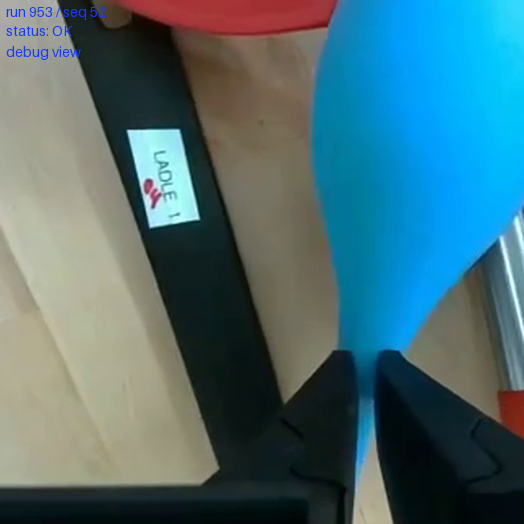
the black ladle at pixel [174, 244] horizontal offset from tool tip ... left: 4.7 cm
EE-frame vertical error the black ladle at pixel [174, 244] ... up: 2.1 cm
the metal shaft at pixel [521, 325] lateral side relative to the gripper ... right
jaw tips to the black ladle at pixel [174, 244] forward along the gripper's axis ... 2.8 cm
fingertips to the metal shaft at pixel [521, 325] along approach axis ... 2.0 cm
